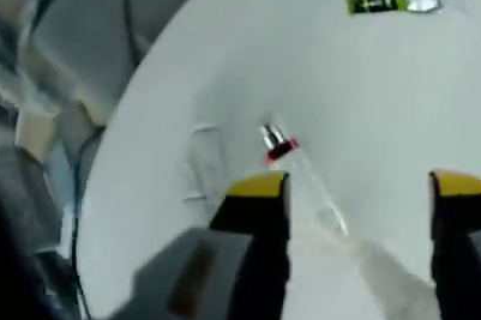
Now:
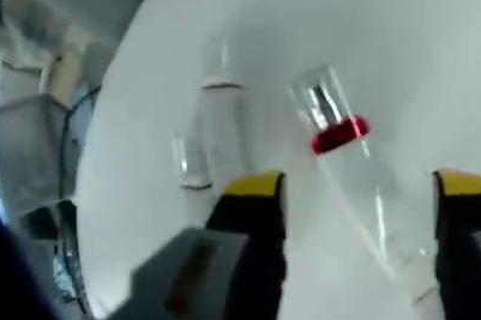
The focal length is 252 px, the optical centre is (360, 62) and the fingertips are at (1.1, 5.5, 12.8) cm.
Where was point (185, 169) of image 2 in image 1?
[185, 189]
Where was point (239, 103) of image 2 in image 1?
[221, 141]
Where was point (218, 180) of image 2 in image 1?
[213, 195]
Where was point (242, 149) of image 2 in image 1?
[225, 174]
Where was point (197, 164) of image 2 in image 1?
[195, 185]
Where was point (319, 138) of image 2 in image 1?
[270, 158]
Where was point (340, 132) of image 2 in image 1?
[281, 153]
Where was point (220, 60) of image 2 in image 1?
[205, 113]
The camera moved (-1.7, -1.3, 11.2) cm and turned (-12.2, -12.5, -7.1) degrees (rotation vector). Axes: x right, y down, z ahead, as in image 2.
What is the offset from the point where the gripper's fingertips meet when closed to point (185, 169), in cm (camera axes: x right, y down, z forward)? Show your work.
In image 1: (185, 189)
Lens distortion: too large to triangulate
Depth: about 13.9 cm
Right of the camera: about -12.8 cm
Down from the camera: about 7.8 cm
From the fingertips = (right, down, depth) - fingertips = (-12.8, 7.8, 13.9) - (1.1, 5.5, 12.8) = (-13.9, 2.3, 1.1) cm
Between the fingers? no
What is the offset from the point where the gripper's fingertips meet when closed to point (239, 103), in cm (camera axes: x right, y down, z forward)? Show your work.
In image 1: (221, 141)
Lens distortion: too large to triangulate
Depth: about 16.5 cm
Right of the camera: about -8.7 cm
Down from the camera: about 2.9 cm
From the fingertips = (right, down, depth) - fingertips = (-8.7, 2.9, 16.5) - (1.1, 5.5, 12.8) = (-9.8, -2.6, 3.7) cm
Between the fingers? no
